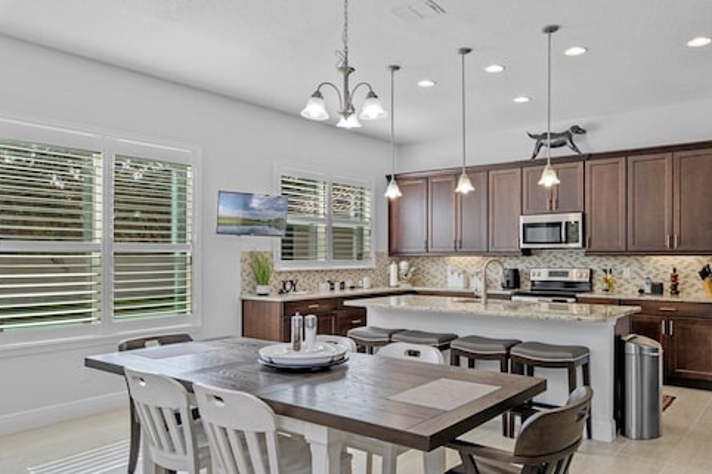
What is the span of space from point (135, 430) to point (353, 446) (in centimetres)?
158

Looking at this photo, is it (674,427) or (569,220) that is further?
(569,220)

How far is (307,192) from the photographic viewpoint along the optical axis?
6.85 meters

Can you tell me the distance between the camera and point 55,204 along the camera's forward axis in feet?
15.1

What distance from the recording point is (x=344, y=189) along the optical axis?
7404mm

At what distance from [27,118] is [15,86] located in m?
0.25

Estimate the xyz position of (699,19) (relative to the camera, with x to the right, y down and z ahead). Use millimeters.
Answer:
(2397, -1514, 3763)

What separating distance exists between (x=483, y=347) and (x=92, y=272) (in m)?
3.33

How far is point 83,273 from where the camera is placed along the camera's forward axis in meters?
4.73

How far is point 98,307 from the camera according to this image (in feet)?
15.8

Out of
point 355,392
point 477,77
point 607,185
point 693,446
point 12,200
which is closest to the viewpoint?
point 355,392

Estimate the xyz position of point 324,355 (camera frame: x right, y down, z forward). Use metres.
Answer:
(-0.16, 0.59, 2.75)

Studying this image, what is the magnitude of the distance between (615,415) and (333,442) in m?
2.84

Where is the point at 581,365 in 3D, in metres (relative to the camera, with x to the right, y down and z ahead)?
(1.63, 0.93, 3.88)

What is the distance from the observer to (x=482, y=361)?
4.40 meters

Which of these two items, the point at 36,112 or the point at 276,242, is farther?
the point at 276,242

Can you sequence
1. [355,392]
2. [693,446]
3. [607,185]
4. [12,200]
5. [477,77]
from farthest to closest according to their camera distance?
[607,185] > [477,77] > [12,200] > [693,446] > [355,392]

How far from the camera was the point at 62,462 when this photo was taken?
12.0 feet

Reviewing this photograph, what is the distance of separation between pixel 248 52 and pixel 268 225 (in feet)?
6.85

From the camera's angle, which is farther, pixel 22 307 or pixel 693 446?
pixel 22 307

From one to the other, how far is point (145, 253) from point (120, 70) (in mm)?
1644

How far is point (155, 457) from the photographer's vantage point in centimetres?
275

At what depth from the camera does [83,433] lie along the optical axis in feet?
13.9
